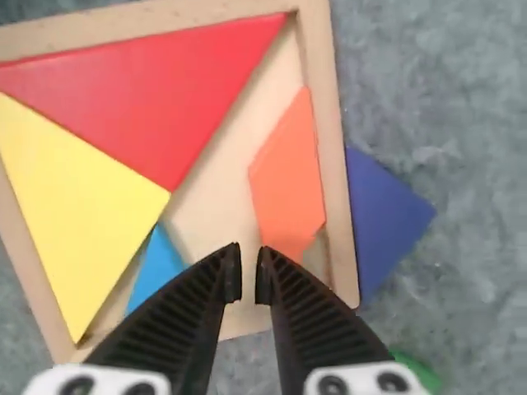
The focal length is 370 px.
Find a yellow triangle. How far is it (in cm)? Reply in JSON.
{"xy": [75, 223], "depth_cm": 13.6}
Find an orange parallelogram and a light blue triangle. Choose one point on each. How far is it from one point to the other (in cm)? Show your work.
Orange parallelogram: at (288, 176), depth ≈ 14.2 cm
Light blue triangle: at (157, 267), depth ≈ 14.3 cm
Difference across the image ≈ 6.1 cm
Depth difference = 14.3 − 14.2 = 0.1 cm
Total distance = √(difference across the image² + depth difference²) = √(6.1² + 0.1²) = 6.1 cm
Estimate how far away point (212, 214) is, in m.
0.146
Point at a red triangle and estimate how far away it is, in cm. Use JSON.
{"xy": [141, 91], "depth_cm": 12.7}
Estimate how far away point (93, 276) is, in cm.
14.1
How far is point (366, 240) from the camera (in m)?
0.152
